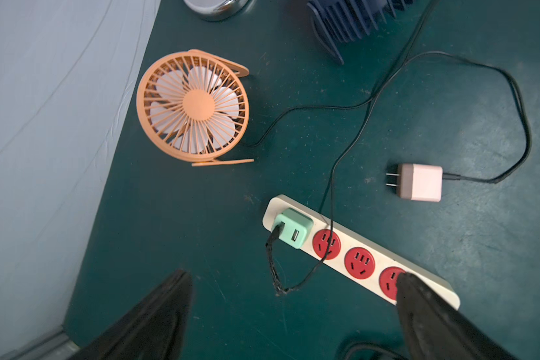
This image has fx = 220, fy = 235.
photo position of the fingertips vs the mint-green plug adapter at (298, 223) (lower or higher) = lower
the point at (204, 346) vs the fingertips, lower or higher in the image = lower
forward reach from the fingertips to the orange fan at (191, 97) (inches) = 8.2
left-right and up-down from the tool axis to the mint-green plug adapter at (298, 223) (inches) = right 0.2; down 3.4
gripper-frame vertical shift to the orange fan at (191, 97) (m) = up 0.030
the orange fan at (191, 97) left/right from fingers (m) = left 0.125
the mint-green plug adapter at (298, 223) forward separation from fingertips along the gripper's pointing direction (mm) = 131
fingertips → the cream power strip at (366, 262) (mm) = 210
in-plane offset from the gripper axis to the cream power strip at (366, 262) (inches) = right 3.5; down 5.6
